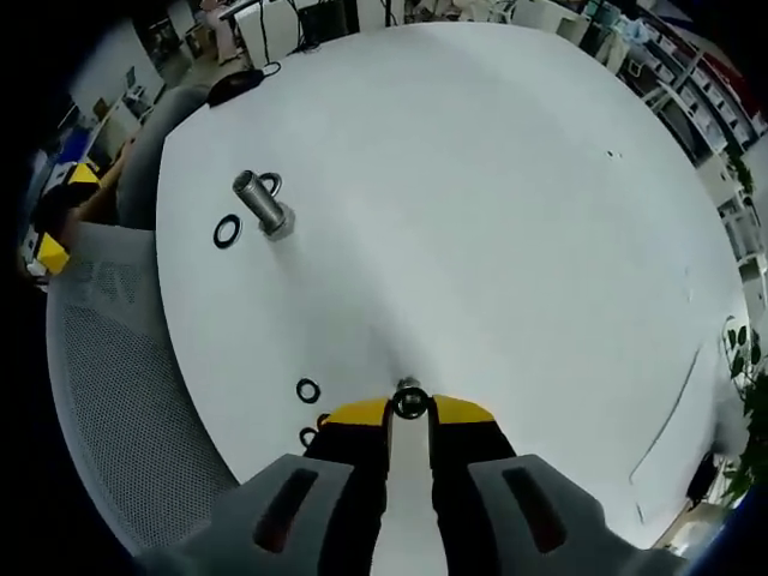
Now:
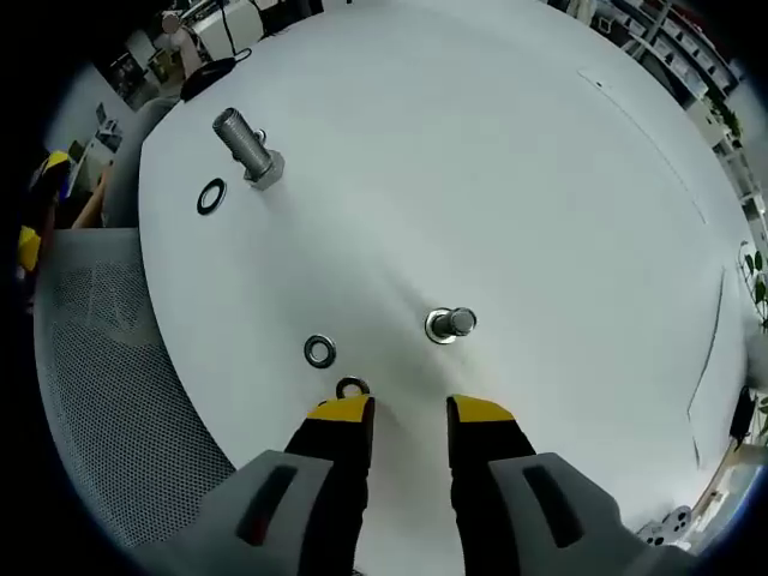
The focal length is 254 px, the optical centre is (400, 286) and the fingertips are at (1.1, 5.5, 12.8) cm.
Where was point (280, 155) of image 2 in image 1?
[291, 210]
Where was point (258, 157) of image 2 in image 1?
[272, 213]
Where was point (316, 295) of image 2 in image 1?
[311, 346]
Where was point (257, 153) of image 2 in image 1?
[271, 209]
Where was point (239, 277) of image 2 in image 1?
[248, 316]
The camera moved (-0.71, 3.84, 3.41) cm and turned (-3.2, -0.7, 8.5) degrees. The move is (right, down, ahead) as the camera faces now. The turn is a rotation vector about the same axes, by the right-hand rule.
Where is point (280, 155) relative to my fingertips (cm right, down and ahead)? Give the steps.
In image 1: (291, 210)
Lens distortion: too large to triangulate
Estimated depth ≈ 15.6 cm
Right of the camera ≈ -9.0 cm
Down from the camera ≈ -9.8 cm
Offset = (right, down, depth) − fingertips = (-9.0, -9.8, 15.6) − (1.1, 5.5, 12.8) = (-10.1, -15.3, 2.8) cm
Between the fingers? no
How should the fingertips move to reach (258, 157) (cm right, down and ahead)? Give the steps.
In image 1: (272, 213)
Lens distortion: too large to triangulate
Estimated depth ≈ 13.8 cm
Right of the camera ≈ -9.7 cm
Down from the camera ≈ -8.8 cm
Offset = (right, down, depth) − fingertips = (-9.7, -8.8, 13.8) − (1.1, 5.5, 12.8) = (-10.8, -14.3, 1.0) cm
Between the fingers? no
